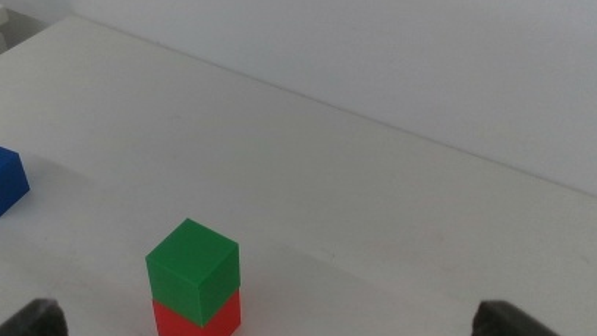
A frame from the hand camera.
* **camera proximity point 9,301 vs point 197,278:** Point 197,278
* **depth at point 396,320:** 575 millimetres
* **Euclidean point 424,275–point 35,313:** 537 millimetres
* **lens-to-point 35,313 distance:** 102 millimetres
